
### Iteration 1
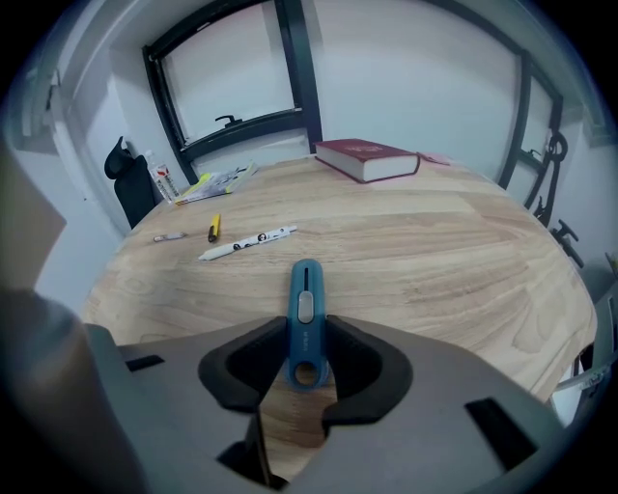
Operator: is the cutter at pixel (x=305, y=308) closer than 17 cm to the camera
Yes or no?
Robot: Yes.
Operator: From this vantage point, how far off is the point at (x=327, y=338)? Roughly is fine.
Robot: Approximately 10 cm.
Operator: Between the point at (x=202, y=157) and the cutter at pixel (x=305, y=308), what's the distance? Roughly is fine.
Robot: Approximately 121 cm.
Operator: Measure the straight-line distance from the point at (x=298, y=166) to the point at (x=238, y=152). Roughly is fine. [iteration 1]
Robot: Approximately 66 cm.
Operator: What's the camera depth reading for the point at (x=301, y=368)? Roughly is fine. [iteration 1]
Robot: Approximately 10 cm.

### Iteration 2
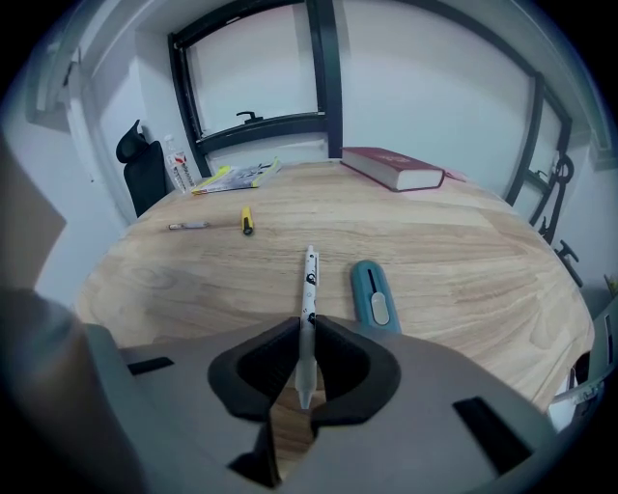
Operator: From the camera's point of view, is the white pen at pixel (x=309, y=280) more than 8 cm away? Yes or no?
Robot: Yes.
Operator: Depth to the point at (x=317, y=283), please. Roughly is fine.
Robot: Approximately 14 cm.
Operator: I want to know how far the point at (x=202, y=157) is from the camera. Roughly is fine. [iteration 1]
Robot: Approximately 81 cm.
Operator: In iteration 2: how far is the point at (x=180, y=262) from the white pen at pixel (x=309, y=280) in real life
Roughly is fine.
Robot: Approximately 20 cm.
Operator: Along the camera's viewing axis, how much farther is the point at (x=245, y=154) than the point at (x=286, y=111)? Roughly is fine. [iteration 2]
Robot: Approximately 19 cm.
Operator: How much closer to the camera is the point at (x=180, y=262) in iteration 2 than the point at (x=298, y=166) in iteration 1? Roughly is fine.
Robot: 25 cm.
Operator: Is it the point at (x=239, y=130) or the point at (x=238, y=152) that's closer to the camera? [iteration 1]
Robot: The point at (x=239, y=130).
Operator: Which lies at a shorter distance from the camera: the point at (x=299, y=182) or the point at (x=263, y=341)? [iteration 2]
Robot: The point at (x=263, y=341).
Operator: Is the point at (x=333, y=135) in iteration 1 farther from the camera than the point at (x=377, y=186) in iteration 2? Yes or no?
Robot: Yes.
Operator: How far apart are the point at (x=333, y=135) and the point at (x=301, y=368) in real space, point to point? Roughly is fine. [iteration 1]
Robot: Approximately 95 cm.
